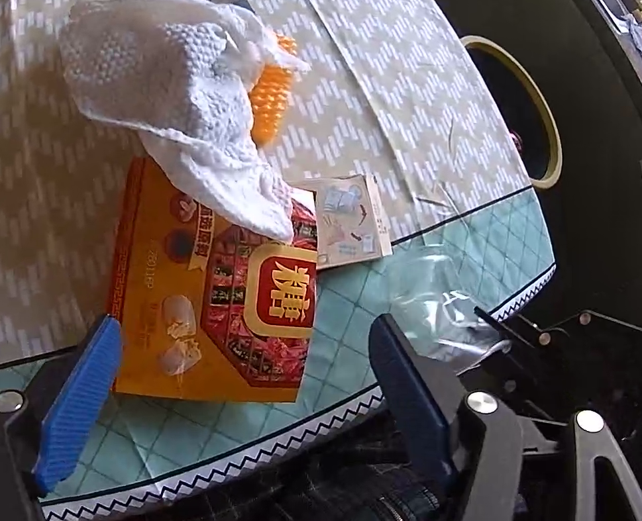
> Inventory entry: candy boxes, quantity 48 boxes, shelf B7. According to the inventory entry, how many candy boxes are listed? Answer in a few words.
48 boxes
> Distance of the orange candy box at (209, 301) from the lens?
19.3 cm
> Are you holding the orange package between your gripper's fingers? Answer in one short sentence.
No, the orange package is lying on the table and the gripper is open.
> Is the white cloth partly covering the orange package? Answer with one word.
Yes
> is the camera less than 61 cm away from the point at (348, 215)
yep
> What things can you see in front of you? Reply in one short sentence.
I can see a white cloth, a bumpy orange object, an orange package, a small beige box and a clear plastic item on a patterned tablecloth.
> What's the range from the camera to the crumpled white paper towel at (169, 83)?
16.0 cm
